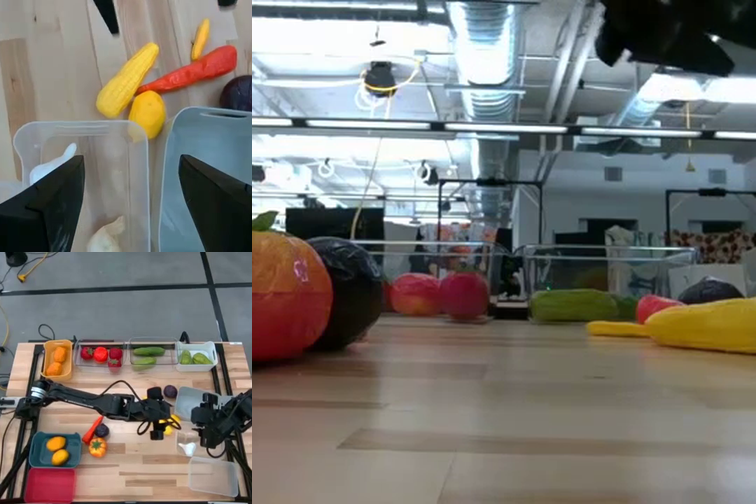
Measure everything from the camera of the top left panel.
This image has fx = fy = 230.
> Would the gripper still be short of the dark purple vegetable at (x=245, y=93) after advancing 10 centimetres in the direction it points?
yes
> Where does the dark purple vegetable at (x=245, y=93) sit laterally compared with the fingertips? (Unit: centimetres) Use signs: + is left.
-16.0
